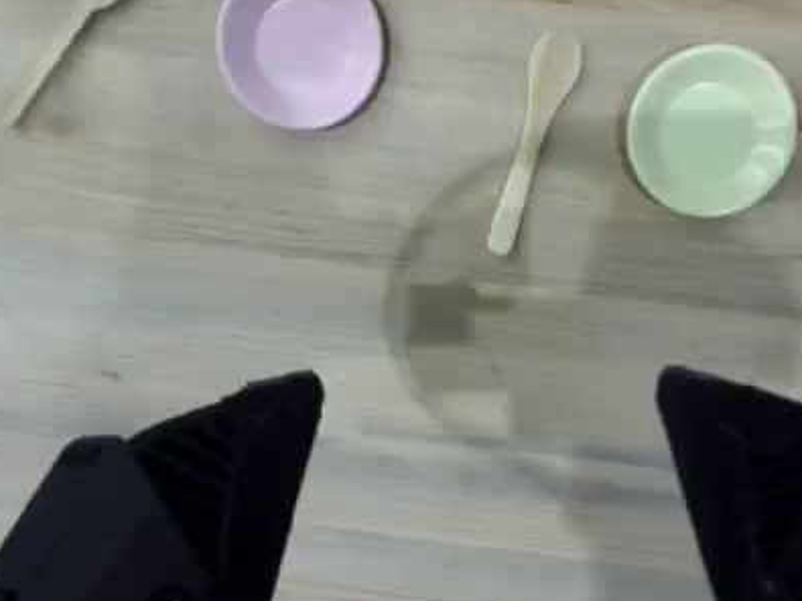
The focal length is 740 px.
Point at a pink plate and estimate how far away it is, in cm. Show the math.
Pixel: (301, 47)
Edges: (218, 55), (386, 55)
Span in pixels = 386 - 218 = 168 px
True span ≈ 8.0 cm
Depth = focal length * true span / span in pixels = 740 * 8.0 / 168 = 35.2 cm
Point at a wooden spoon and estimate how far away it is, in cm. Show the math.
Pixel: (526, 132)
Edges: (507, 255), (562, 32)
Span in pixels = sqrt((562 - 507)^2 + (255 - 32)^2) = 230 px
True span ≈ 10.9 cm
Depth = focal length * true span / span in pixels = 740 * 10.9 / 230 = 35.1 cm
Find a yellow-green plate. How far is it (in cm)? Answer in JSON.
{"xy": [711, 126], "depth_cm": 35.4}
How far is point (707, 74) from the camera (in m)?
0.35
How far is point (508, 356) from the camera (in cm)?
38.4
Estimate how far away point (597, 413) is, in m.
0.39
